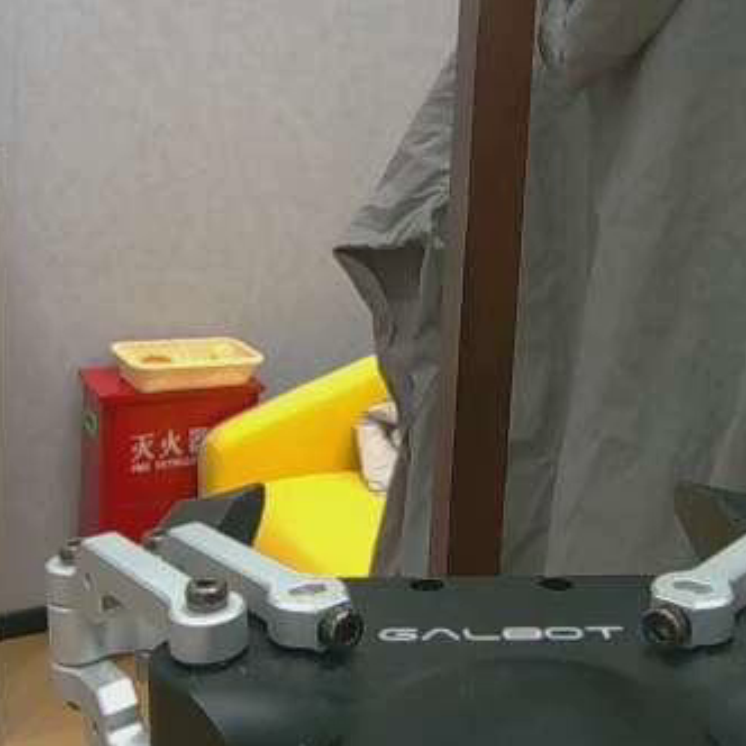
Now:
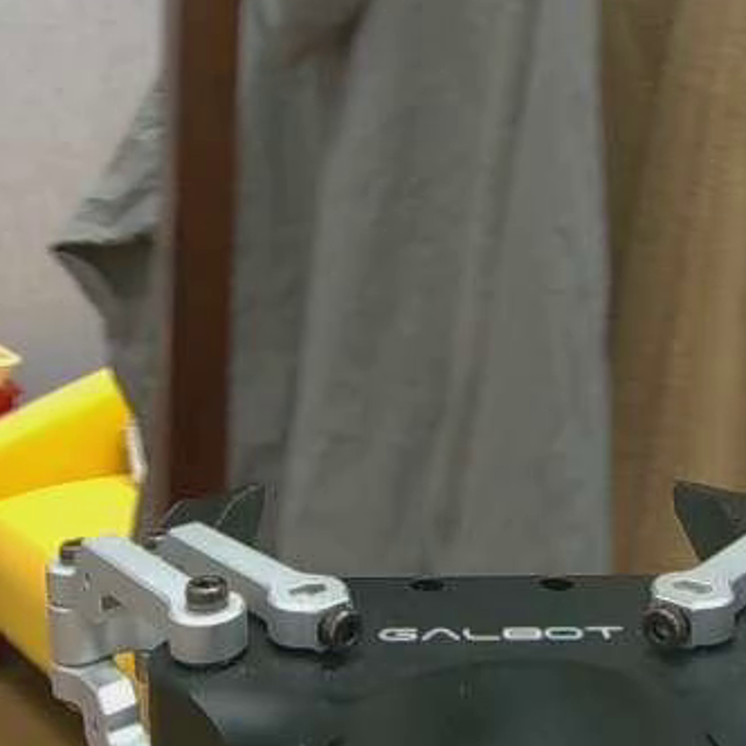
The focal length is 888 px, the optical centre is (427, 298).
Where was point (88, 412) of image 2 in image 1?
[324, 410]
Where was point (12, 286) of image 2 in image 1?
[257, 291]
